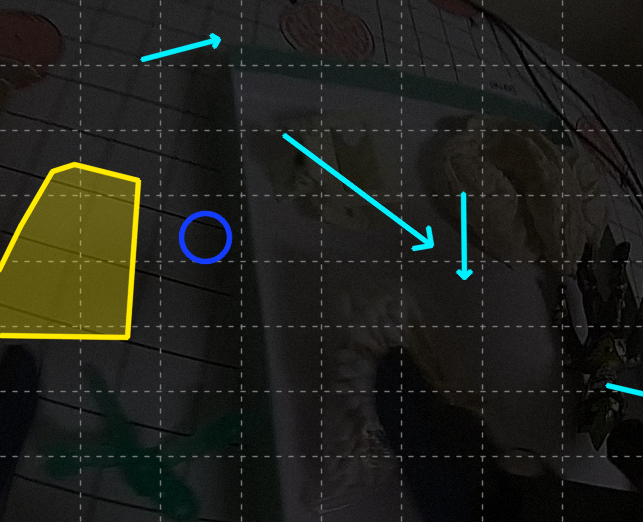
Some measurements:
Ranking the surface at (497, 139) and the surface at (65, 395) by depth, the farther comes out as the surface at (497, 139).
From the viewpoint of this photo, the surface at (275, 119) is 25.9cm away.
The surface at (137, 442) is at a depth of 17.0cm.
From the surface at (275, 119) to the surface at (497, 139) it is 13.0cm.
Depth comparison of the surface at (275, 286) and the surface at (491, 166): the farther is the surface at (491, 166).
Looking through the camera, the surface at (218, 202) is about 23.1cm away.
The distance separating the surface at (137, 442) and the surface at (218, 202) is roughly 10.9cm.
